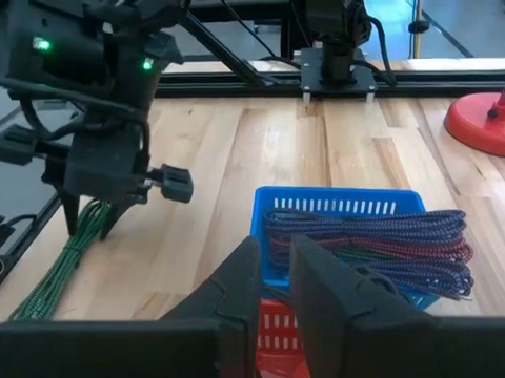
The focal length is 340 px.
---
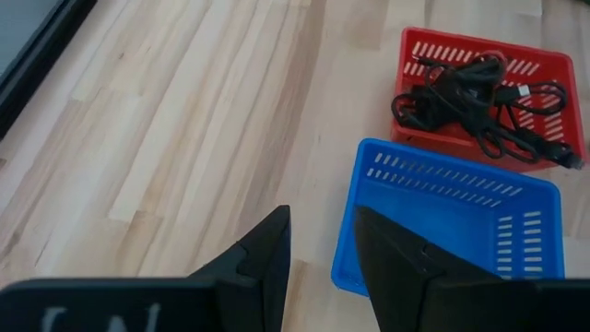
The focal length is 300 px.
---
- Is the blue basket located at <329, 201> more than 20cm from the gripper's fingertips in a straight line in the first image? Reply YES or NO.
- YES
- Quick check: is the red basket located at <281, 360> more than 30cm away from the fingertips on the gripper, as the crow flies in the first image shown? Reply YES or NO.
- NO
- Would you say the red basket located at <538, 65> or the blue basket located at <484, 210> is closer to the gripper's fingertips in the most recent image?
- the blue basket
